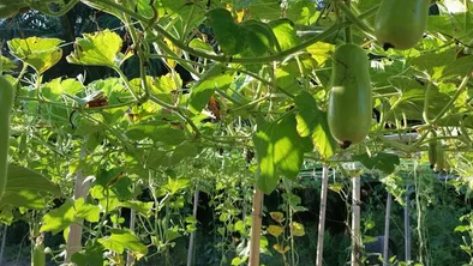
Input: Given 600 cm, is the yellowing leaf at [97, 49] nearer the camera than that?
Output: Yes
